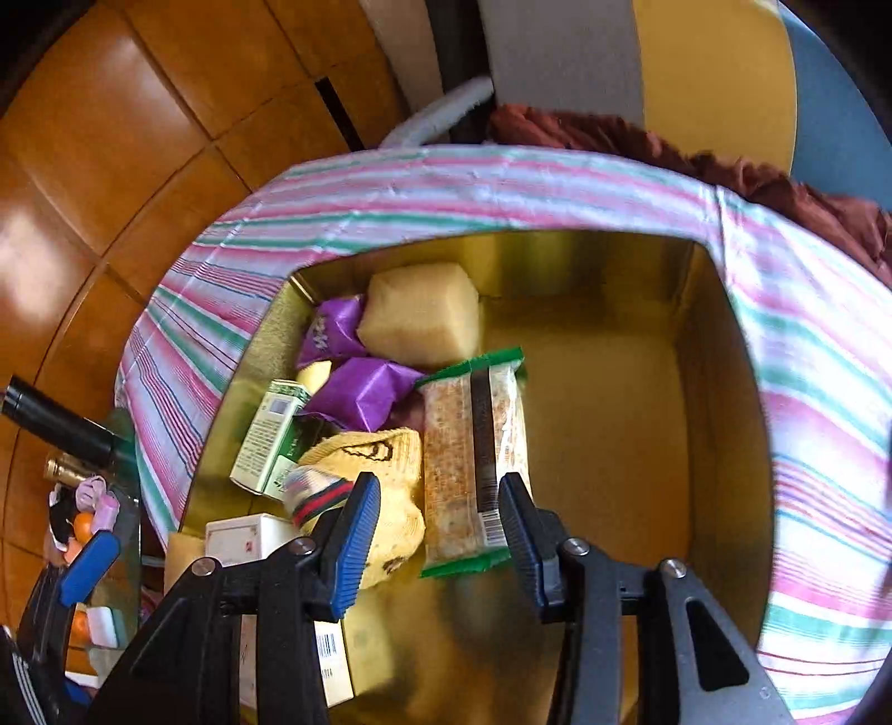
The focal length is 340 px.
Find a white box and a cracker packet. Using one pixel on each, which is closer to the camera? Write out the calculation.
White box: at (240, 540), depth ≈ 12.7 cm
Cracker packet: at (475, 434), depth ≈ 15.2 cm
Compare the depths: 12.7 < 15.2
Closer: white box
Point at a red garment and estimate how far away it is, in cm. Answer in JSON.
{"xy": [580, 131], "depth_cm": 32.6}
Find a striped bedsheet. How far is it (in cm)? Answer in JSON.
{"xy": [209, 323], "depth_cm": 34.5}
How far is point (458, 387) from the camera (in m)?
0.171
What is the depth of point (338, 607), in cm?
6.5
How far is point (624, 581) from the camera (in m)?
0.068
